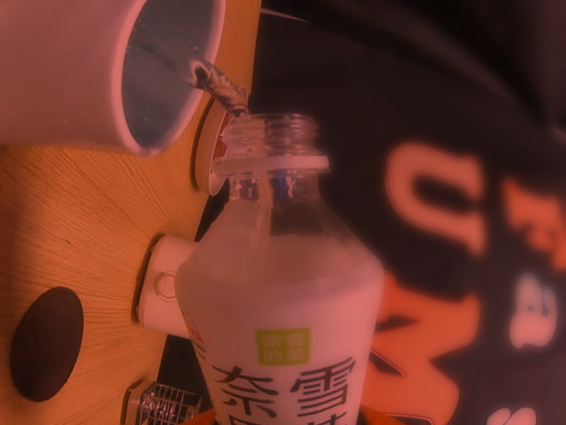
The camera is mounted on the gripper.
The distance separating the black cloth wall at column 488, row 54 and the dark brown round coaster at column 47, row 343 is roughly 123.6 cm.
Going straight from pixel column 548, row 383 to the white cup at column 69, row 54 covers 114.5 cm.
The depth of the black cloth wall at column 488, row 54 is 85.3 cm.
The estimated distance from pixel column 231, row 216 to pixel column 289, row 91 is 80.7 cm.
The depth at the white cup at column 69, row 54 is 4.6 cm.
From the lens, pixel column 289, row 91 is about 82.3 cm away.
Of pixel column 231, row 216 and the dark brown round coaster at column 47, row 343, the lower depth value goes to pixel column 231, row 216.
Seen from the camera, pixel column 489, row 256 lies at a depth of 75.1 cm.
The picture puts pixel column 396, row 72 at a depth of 92.2 cm.
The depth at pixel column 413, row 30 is 84.0 cm.
